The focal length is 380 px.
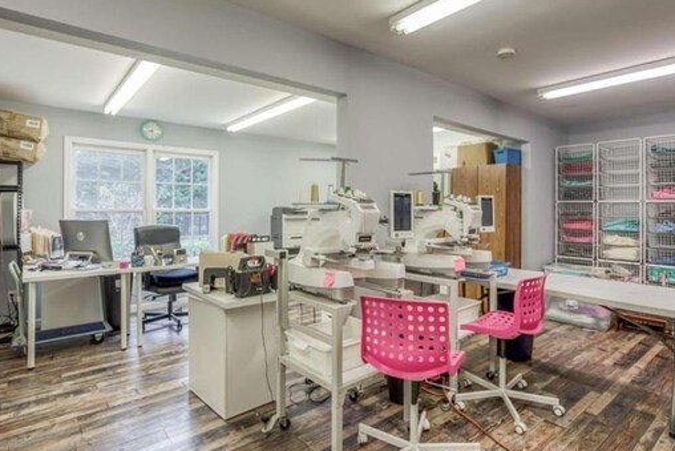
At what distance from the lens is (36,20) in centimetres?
199

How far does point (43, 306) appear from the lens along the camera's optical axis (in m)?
4.02

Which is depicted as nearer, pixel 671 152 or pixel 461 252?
pixel 461 252

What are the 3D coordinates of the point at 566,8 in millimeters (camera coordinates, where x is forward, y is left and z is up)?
(2301, -1480, 1396)

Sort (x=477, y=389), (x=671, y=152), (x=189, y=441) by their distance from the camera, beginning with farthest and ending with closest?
(x=671, y=152) > (x=477, y=389) > (x=189, y=441)

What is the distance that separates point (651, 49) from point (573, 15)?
3.54ft

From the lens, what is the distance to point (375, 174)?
3.23 meters

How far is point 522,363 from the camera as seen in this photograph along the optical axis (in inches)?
131

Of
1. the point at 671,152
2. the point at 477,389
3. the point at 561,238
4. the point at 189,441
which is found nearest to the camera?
the point at 189,441

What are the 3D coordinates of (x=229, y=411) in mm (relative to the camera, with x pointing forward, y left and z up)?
(2596, 683, -1190)

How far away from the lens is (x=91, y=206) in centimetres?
531

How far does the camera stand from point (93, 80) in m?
3.87

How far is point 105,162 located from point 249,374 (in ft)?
13.5

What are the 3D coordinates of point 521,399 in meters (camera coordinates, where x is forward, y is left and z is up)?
(2.67, -1.30, -1.22)

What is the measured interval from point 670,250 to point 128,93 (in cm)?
634

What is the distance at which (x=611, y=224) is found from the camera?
4697 millimetres

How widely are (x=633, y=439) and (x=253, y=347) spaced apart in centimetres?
242

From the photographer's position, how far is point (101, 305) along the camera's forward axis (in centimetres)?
431

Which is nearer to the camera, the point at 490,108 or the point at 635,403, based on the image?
the point at 635,403

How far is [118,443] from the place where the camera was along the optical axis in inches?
94.0

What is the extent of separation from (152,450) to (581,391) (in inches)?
114

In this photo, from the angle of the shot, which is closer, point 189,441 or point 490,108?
point 189,441

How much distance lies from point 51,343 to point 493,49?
4.94 metres
